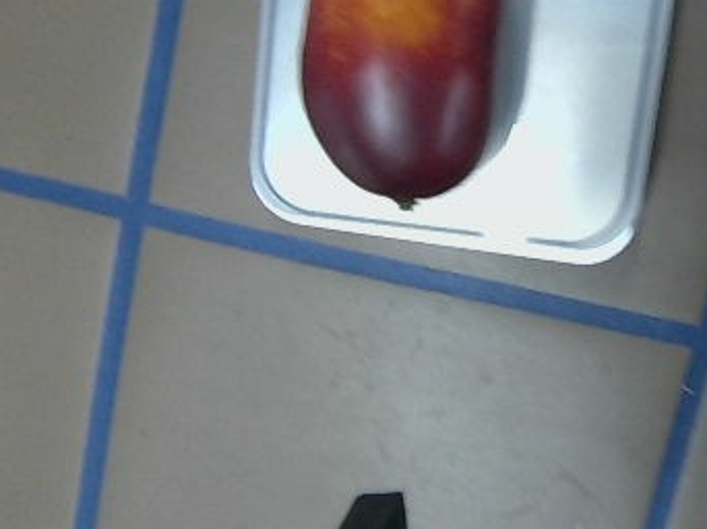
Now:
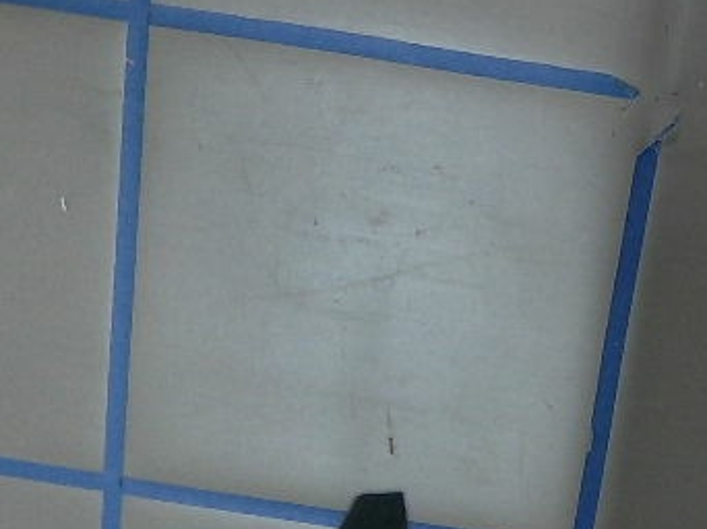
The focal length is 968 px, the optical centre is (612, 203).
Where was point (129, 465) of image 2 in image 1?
out of view
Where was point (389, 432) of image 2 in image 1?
out of view
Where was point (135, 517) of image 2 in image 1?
out of view
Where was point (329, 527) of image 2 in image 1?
out of view
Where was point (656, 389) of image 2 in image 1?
out of view
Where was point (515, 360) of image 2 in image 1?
out of view
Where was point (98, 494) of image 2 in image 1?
out of view
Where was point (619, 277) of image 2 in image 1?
out of view
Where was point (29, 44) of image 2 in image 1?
[581, 366]
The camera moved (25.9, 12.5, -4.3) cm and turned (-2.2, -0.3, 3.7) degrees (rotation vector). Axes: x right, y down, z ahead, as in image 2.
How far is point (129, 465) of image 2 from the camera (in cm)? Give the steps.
Same point in image 1: out of view, so can't triangulate
Estimated depth ~ 49.2 cm
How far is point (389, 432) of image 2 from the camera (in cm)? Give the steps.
Same point in image 1: out of view, so can't triangulate
Estimated depth ~ 48.6 cm
